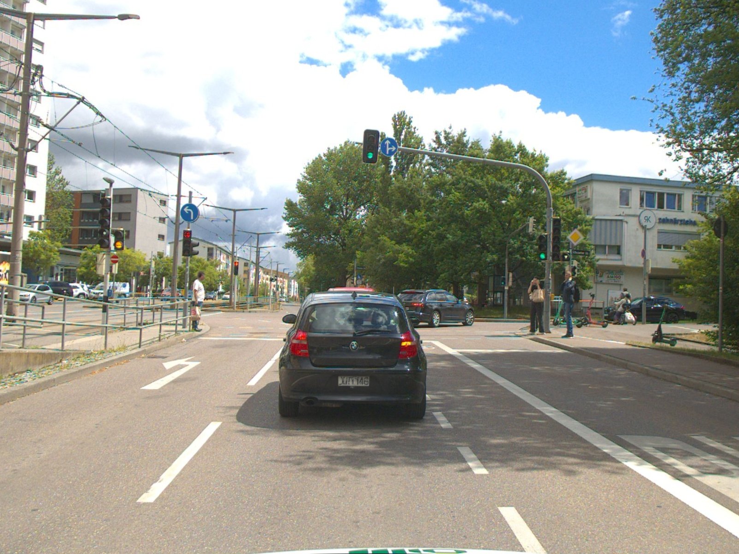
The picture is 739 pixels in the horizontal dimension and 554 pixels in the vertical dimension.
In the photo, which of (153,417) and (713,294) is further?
(713,294)

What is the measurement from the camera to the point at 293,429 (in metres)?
7.95

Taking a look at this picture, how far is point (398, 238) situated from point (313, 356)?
191ft

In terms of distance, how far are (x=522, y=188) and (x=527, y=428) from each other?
1807 inches

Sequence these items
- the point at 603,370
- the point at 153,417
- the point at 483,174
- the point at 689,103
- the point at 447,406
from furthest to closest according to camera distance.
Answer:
the point at 483,174
the point at 689,103
the point at 603,370
the point at 447,406
the point at 153,417

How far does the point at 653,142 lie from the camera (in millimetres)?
19487

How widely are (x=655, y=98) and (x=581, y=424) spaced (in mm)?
12537

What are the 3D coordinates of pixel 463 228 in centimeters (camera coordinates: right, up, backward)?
(798, 388, -6316)

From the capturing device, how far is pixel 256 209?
77865 millimetres

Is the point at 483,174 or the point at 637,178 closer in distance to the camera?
the point at 483,174

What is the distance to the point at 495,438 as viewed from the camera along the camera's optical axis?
24.9 feet

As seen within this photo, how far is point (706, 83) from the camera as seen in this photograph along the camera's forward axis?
11890mm

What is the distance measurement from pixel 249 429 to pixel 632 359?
9925 millimetres

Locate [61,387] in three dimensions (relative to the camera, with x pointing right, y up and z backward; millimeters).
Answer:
(-4479, -1524, -10845)

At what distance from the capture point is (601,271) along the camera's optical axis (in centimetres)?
5886

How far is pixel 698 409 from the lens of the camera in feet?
32.0

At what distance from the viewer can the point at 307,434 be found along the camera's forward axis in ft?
25.4

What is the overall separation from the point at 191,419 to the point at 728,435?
5.85 metres

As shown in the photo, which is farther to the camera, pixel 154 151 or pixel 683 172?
pixel 154 151

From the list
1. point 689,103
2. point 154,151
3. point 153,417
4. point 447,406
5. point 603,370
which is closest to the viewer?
point 153,417

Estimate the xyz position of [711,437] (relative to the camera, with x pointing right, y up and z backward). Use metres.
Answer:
(3.64, -1.63, -7.96)

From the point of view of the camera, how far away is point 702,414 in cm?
935

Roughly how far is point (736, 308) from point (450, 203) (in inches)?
1535
